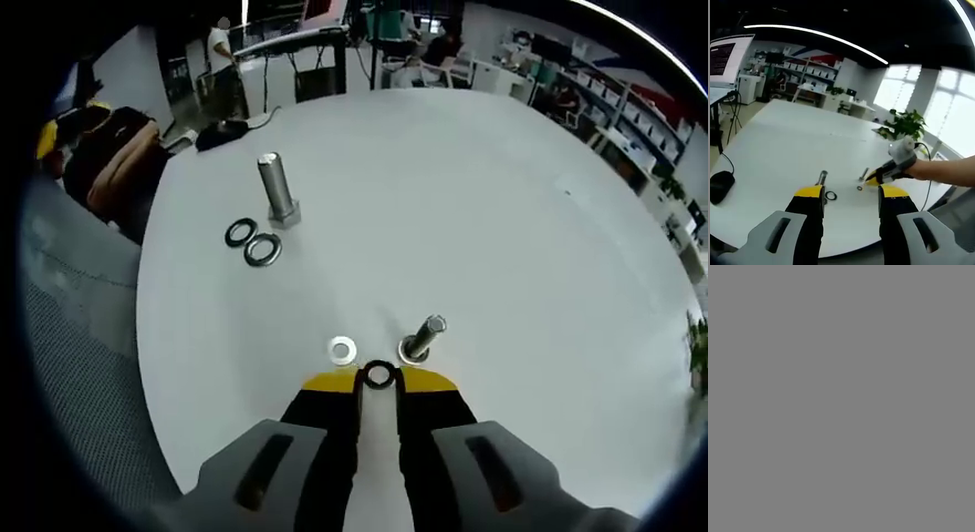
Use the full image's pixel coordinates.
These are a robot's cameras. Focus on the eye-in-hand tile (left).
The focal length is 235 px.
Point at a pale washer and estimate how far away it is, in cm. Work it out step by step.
Location: (343, 351)
Opposite edges: (327, 351), (357, 351)
Size in the image = 357 − 327 = 30 px
Actual size ≈ 1.9 cm
Depth = focal length × actual size ÷ size in the image = 235 × 1.9 ÷ 30 = 14.9 cm
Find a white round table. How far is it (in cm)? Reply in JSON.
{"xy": [531, 222], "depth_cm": 22.3}
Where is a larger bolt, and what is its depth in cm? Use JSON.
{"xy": [277, 190], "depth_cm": 17.6}
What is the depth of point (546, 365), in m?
0.137
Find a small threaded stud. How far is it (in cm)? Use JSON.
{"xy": [422, 339], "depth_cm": 10.9}
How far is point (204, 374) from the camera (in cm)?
13.0
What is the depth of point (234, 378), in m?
0.132
